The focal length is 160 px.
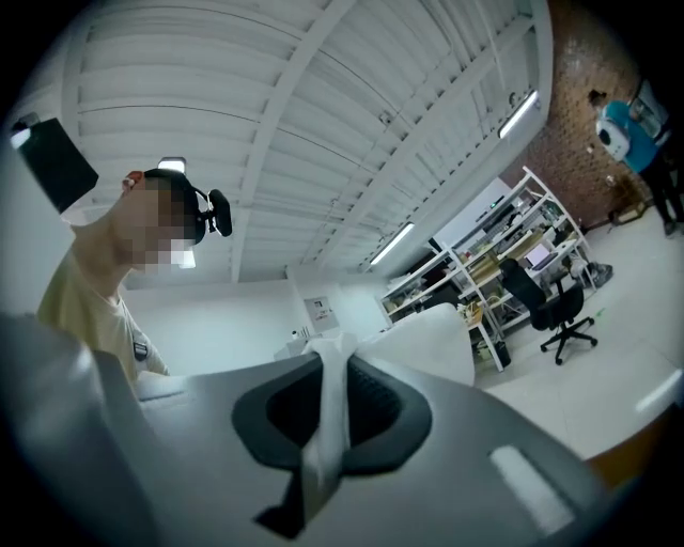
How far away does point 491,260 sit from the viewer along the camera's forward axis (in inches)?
64.16

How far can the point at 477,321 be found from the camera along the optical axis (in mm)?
1284

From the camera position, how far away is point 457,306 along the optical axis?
5.675 feet
